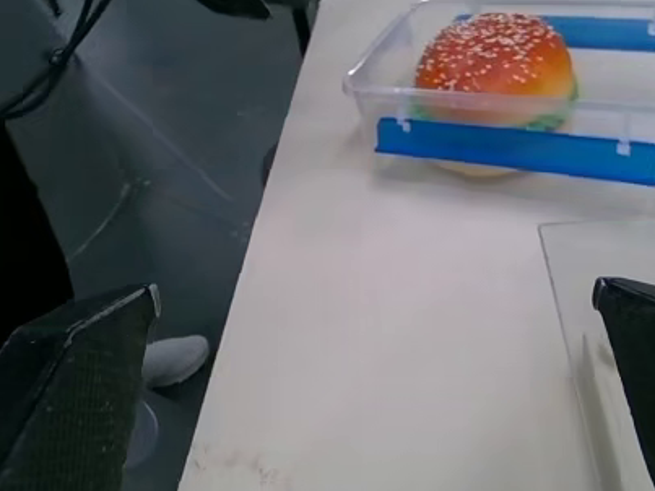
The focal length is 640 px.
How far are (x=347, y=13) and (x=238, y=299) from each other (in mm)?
360

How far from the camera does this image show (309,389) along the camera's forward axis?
0.284m

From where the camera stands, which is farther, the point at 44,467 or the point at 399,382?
the point at 399,382

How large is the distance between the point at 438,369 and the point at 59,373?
0.225m

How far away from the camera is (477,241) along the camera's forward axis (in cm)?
33.9

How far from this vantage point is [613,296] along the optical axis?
0.096 meters

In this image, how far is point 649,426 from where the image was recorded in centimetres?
8.5

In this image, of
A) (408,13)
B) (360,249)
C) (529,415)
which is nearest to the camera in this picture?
(529,415)

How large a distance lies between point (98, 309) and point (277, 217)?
30.1 centimetres

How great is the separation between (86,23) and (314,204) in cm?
19.3

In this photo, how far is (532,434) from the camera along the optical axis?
0.804 ft

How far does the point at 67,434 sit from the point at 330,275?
270 millimetres

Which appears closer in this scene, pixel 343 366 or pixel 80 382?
pixel 80 382

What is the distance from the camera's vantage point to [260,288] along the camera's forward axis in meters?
0.340

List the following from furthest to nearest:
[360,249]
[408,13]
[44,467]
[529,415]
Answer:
[408,13] → [360,249] → [529,415] → [44,467]

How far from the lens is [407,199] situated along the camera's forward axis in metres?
0.377

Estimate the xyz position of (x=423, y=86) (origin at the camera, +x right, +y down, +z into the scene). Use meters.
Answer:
(0.055, -0.091, 0.367)

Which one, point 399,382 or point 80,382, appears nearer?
point 80,382

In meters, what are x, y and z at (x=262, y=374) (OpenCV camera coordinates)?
(-0.030, 0.059, 0.295)

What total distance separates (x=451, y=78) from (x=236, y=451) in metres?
0.222

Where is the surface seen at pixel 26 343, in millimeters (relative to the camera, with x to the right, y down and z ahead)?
(-34, 11, 75)

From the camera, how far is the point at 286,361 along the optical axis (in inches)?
11.73

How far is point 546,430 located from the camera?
9.65 inches
